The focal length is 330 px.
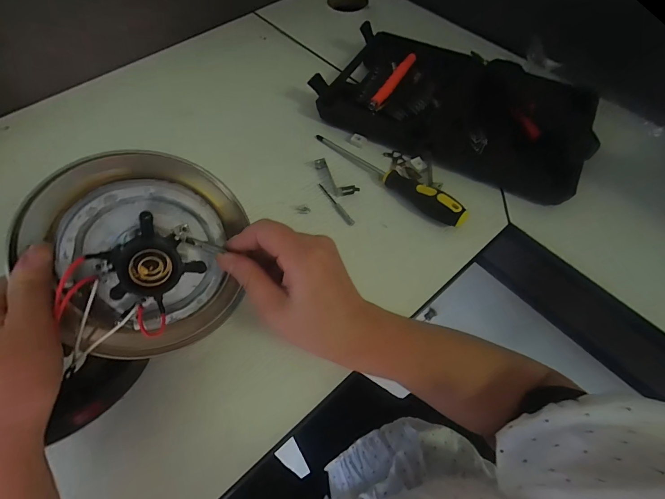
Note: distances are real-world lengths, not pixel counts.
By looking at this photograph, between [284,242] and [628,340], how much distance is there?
1.362ft

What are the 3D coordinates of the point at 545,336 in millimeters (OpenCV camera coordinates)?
(315, 128, 490)

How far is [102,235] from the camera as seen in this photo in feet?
0.722

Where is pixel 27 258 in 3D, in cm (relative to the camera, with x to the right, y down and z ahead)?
(-17.9, 0.5, 19.5)

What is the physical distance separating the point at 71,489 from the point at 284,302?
0.244 m

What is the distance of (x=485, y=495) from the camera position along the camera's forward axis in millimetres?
236

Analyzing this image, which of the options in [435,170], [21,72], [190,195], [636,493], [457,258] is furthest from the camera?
[21,72]

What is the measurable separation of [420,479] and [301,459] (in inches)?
9.07

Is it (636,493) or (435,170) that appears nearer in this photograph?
(636,493)

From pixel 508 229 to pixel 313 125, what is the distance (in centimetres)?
29.2

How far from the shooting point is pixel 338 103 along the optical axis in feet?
1.522

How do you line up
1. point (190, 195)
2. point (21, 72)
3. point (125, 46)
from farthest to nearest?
point (125, 46) → point (21, 72) → point (190, 195)

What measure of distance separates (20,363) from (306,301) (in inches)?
6.33

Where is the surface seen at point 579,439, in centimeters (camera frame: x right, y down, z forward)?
(16.9, 13.0, 22.6)

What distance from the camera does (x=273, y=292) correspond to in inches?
8.40

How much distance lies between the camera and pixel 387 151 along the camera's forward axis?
445 millimetres

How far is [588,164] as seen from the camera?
0.480 m

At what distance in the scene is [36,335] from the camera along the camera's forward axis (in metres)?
0.191

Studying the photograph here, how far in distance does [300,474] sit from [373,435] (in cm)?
16.2

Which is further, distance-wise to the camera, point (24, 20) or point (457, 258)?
point (24, 20)

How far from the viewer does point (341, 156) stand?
44.0 cm

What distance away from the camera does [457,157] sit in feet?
1.415
